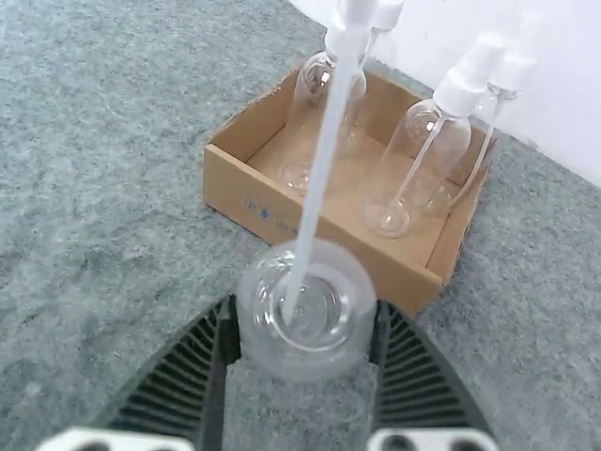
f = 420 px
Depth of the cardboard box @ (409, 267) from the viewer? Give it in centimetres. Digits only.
22.6
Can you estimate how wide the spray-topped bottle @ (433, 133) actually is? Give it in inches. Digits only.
1.7
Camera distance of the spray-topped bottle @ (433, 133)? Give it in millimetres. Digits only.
246
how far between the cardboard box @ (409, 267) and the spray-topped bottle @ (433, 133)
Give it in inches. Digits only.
3.2
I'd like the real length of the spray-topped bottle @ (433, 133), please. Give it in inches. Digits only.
5.6
